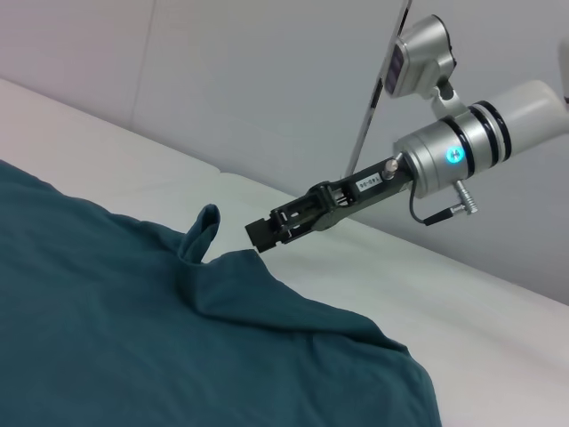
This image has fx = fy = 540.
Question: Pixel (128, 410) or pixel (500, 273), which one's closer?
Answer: Pixel (128, 410)

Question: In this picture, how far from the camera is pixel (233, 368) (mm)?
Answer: 358 millimetres

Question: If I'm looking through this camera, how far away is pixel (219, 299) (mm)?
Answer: 413 millimetres

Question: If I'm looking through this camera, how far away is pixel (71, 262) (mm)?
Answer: 425 millimetres

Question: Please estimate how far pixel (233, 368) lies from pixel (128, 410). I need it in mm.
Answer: 80 millimetres

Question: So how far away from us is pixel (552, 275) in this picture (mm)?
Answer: 744 millimetres

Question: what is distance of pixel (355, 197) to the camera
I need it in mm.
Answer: 472 millimetres

